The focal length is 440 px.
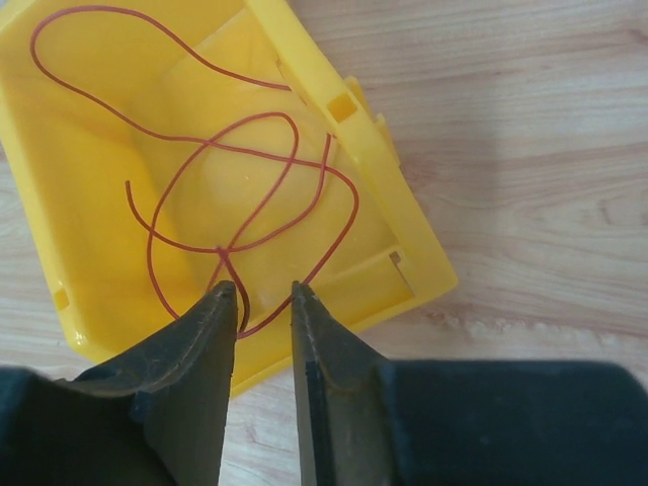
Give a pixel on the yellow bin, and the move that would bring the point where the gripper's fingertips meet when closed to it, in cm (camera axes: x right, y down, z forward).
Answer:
(402, 217), offset (4.4, -2.5, -1.8)

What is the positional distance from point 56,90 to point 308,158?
0.398 ft

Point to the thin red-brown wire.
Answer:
(224,248)

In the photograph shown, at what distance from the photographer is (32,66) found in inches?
6.85

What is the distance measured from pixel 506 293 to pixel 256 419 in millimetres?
123

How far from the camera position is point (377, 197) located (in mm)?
125

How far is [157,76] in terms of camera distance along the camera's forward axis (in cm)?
22.6

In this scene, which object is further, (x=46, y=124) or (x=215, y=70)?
(x=215, y=70)

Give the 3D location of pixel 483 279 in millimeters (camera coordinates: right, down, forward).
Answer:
(63, 15, 181)

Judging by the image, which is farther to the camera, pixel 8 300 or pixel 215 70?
pixel 8 300

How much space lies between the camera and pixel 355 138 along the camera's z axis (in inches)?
4.64

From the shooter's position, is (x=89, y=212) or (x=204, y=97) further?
(x=204, y=97)

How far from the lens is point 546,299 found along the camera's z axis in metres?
0.174

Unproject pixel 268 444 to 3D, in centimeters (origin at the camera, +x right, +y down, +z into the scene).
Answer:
(-2.6, 9.3, 19.8)

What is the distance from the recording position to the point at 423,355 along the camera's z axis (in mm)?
184

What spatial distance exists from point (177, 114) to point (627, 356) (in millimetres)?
224

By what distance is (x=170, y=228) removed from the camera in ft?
0.723

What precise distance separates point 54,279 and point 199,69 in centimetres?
13.5

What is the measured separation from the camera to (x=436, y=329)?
7.23 inches
